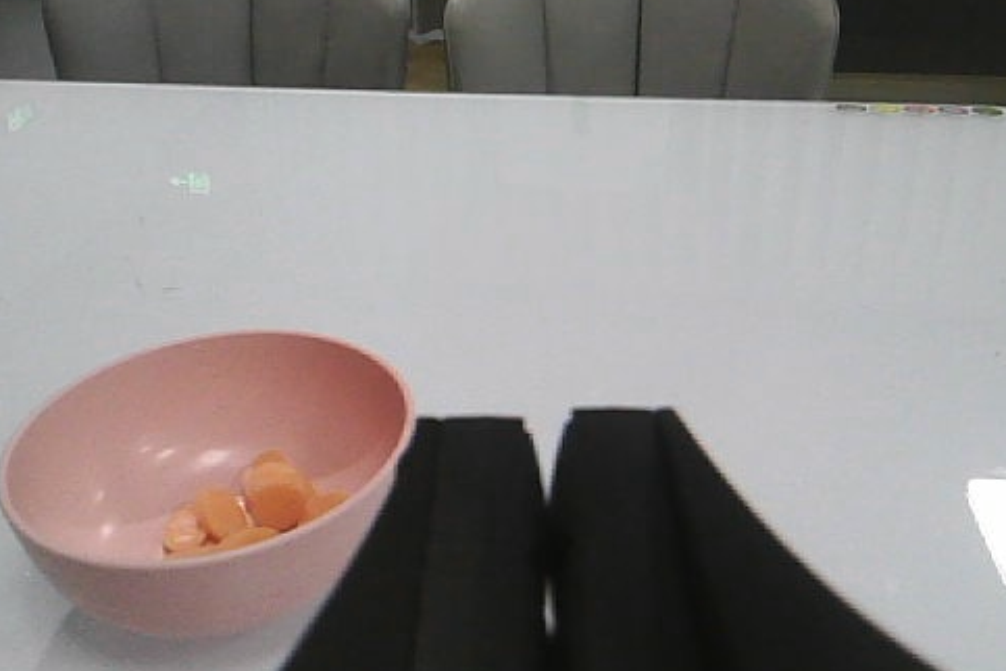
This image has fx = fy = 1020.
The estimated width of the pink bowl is 0.13 meters.
